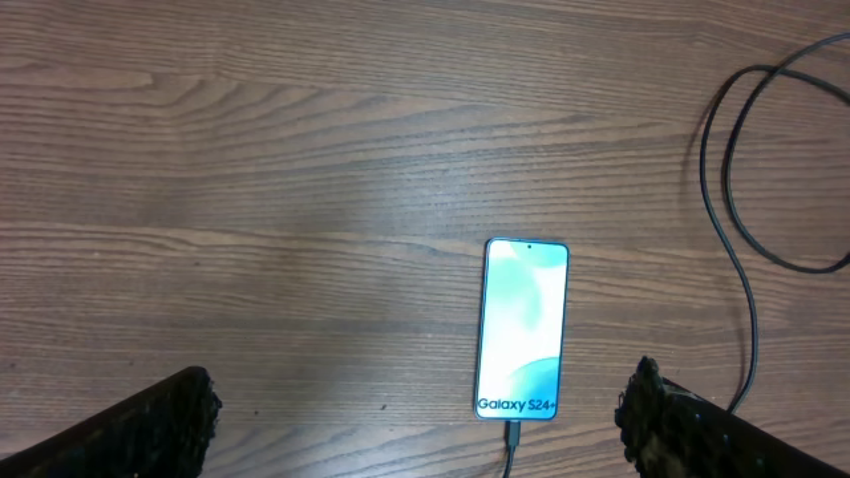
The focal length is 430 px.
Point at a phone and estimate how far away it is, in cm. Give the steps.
Location: (526, 264)
Edge pixels: (516, 418), (528, 241)
Size in pixels = √((528 − 516)² + (418 − 241)²) = 177 px
Actual size ≈ 15.6 cm
Distance from the camera = focal length × actual size ÷ size in pixels = 430 × 15.6 ÷ 177 = 37.9 cm
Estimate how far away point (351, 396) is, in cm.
36.5
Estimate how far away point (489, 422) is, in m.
0.38
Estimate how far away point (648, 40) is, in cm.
40.4
